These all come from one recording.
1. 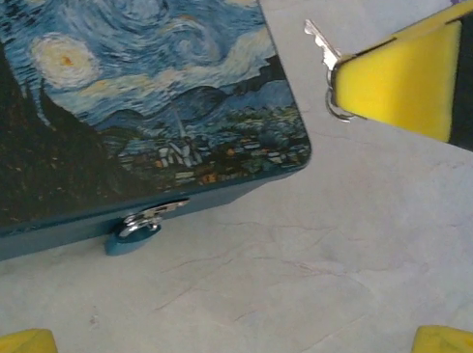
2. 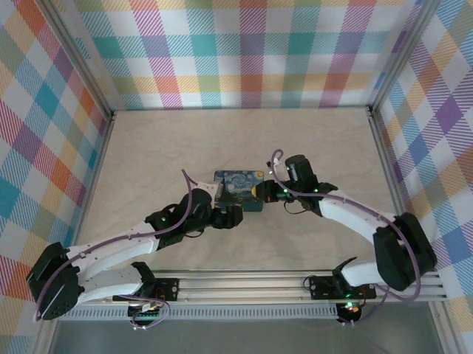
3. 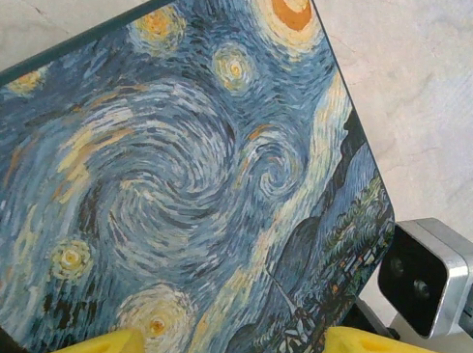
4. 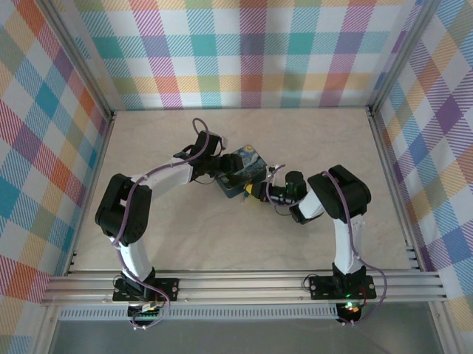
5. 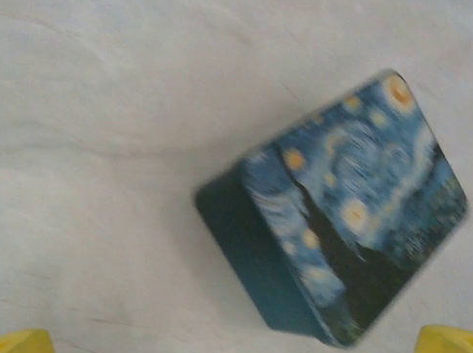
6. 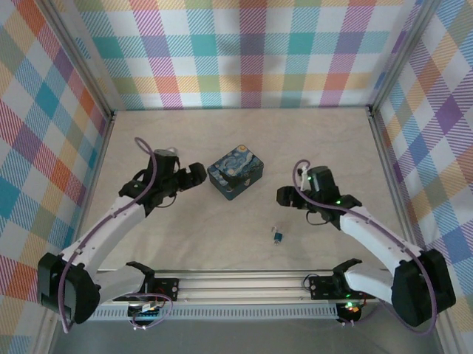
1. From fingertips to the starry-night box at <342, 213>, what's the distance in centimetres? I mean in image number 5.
15.9 cm
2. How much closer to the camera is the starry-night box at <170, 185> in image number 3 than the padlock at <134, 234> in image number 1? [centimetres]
9.1 cm
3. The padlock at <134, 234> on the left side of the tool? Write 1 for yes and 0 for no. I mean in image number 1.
1
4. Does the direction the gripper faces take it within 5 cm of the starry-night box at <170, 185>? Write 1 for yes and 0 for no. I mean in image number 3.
1
